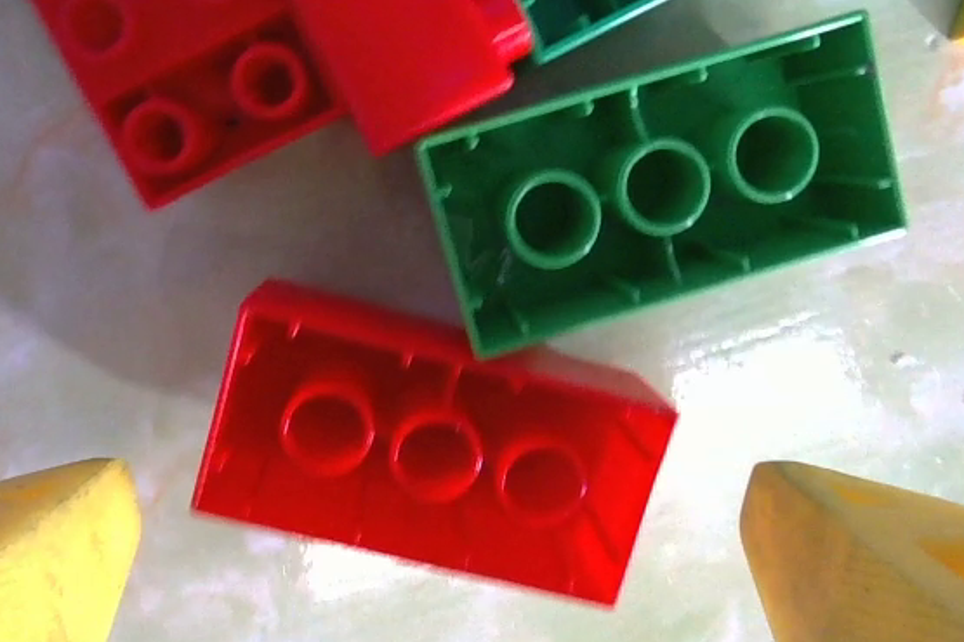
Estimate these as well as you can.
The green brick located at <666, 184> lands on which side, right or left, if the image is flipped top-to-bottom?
right

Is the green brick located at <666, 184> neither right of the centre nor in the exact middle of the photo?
no

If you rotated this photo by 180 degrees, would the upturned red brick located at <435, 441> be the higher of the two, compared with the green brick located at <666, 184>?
yes

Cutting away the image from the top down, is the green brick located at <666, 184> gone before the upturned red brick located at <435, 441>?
yes

